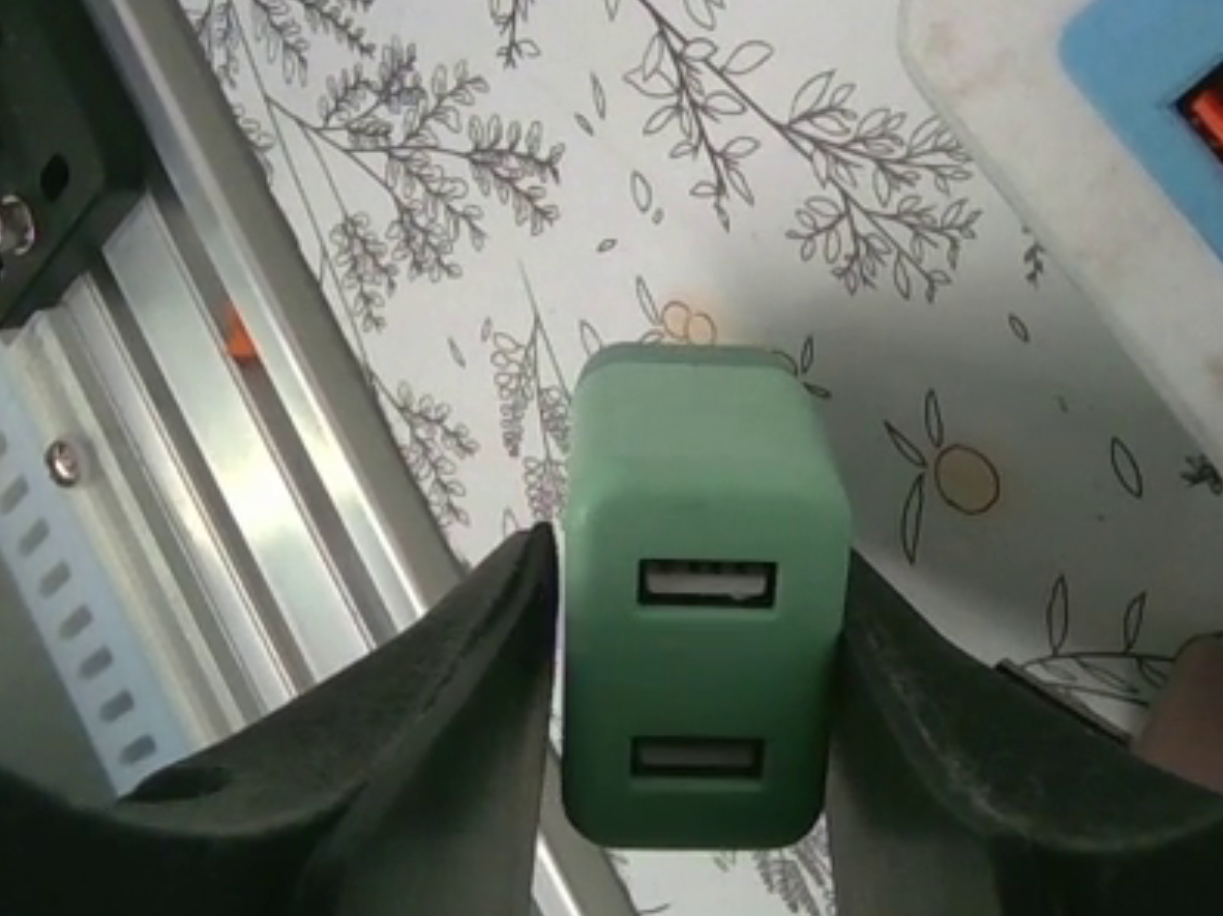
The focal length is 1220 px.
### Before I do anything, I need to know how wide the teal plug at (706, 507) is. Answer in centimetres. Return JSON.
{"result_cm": 2.5}

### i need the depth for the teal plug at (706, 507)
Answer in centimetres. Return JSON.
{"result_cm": 10.8}

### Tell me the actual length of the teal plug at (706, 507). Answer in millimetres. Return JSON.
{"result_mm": 53}

